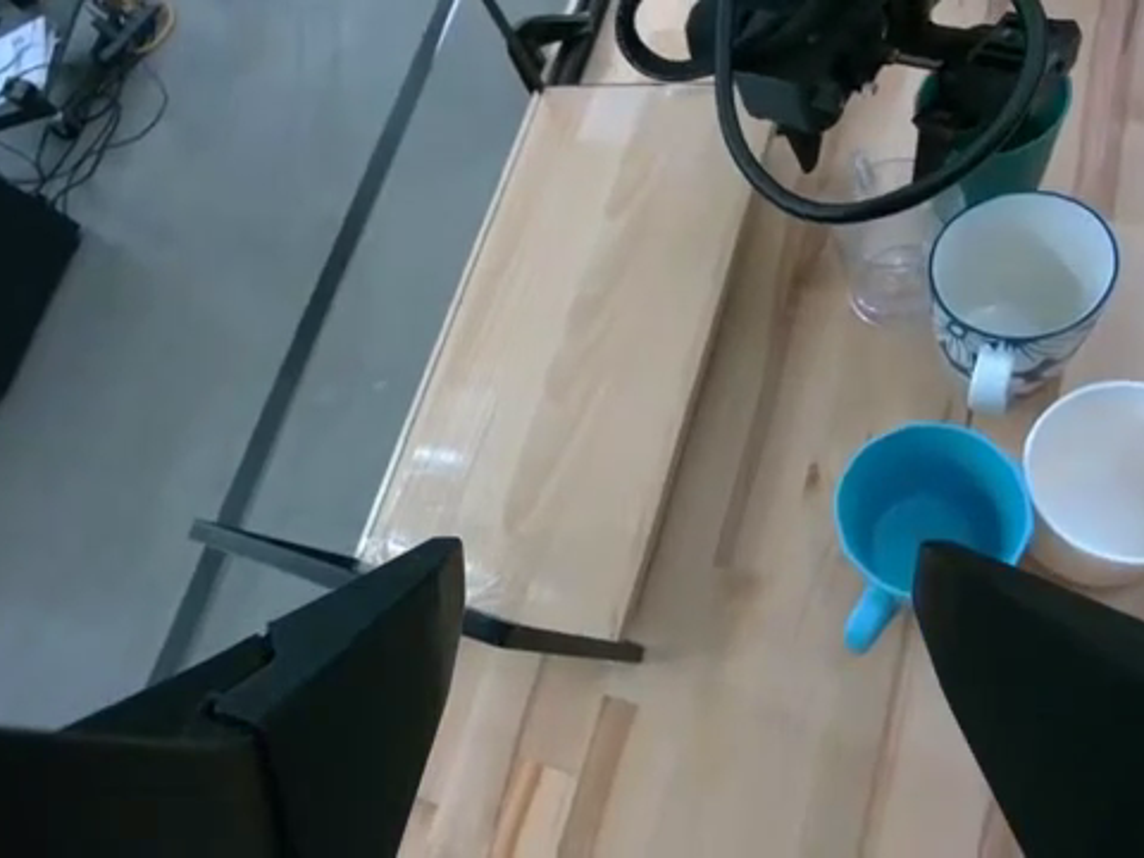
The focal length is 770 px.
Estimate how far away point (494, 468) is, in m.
0.513
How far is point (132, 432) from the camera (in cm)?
201.2
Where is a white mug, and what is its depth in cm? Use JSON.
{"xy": [1130, 454], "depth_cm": 35.8}
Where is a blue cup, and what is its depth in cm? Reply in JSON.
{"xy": [930, 487], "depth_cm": 43.3}
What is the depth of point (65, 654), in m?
1.843
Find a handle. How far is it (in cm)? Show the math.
Position in the image: (878, 606)
Opposite edges: (847, 648), (887, 591)
Size in pixels = sqrt((887 - 847)^2 + (648 - 591)^2) = 70 px
Real size: about 3.4 cm
Distance from the camera = focal length * real size / size in pixels = 770 * 3.4 / 70 = 37.4 cm
